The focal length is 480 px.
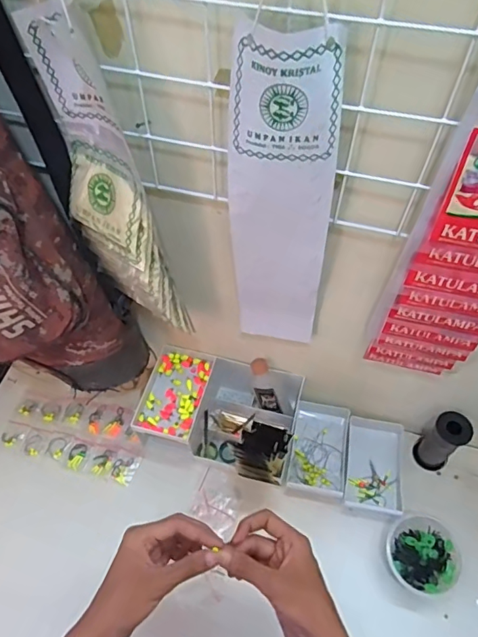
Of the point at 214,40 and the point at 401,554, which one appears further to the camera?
the point at 401,554

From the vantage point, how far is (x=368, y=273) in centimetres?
51.6

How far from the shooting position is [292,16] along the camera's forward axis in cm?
32.4

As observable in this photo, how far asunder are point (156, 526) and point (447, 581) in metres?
0.41

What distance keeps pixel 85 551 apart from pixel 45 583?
2.57 inches

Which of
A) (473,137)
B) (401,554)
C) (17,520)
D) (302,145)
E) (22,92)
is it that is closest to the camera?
(473,137)

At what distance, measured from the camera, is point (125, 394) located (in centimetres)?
81.9

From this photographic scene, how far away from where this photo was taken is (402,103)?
35.2cm

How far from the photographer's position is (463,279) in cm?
43.3

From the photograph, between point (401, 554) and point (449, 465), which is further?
point (449, 465)

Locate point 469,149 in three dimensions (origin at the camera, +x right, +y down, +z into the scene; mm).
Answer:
(164, -120, 343)

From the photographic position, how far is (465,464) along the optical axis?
0.75 meters

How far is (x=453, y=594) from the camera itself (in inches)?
25.58

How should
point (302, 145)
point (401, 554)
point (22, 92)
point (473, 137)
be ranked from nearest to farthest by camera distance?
point (473, 137), point (302, 145), point (22, 92), point (401, 554)

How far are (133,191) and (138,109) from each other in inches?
2.74

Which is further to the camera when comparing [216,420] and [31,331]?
[216,420]

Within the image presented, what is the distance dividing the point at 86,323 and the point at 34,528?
0.35 meters

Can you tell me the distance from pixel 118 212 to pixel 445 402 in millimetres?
530

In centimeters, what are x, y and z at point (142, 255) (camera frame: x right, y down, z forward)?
(-9.6, -6.3, 47.8)

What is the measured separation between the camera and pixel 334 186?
415mm

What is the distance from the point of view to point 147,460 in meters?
0.76

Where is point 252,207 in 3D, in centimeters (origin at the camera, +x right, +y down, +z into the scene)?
(1.2, -10.3, 44.6)

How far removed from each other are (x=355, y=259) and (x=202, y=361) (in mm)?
338
